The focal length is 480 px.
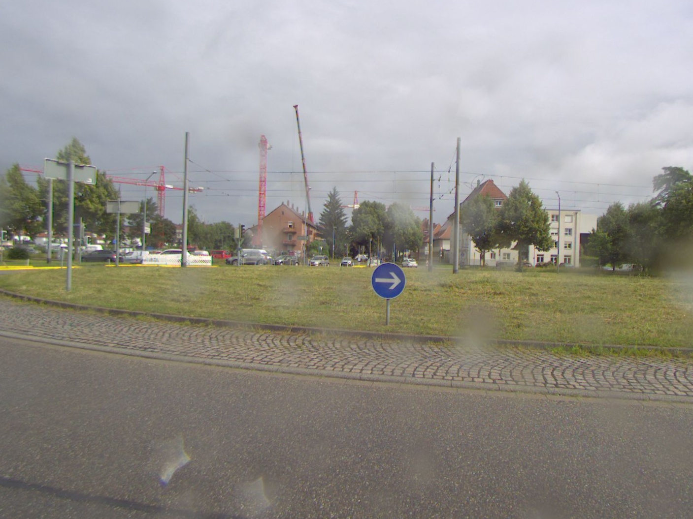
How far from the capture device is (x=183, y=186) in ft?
104

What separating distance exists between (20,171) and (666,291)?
75.3 metres

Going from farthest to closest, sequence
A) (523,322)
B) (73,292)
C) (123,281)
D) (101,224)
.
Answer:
1. (101,224)
2. (123,281)
3. (73,292)
4. (523,322)

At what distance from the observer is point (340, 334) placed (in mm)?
7841

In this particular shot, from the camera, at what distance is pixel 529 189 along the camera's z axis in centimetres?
6520

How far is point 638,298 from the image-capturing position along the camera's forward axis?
12.0m

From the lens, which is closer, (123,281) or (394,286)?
(394,286)

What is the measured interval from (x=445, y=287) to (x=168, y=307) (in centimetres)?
764

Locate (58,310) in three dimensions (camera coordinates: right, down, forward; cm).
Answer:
(-551, 95, 944)

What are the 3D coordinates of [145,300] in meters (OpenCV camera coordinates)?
(-4.11, 0.80, 10.03)

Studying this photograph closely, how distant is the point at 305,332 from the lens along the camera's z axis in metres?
7.55

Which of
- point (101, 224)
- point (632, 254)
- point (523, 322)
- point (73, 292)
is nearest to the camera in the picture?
point (523, 322)

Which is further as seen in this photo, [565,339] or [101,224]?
[101,224]

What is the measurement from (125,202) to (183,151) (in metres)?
4.84

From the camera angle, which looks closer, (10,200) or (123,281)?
(123,281)

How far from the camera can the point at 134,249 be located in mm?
53967

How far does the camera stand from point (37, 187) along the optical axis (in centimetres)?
5943

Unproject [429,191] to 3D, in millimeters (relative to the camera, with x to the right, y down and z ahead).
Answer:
(6876, -5453, 39886)

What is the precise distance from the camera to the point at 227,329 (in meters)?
7.59

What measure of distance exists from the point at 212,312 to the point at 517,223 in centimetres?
6047

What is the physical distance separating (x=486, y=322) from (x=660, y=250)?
77126mm

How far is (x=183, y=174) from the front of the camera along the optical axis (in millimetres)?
31891

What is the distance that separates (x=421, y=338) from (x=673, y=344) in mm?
3562
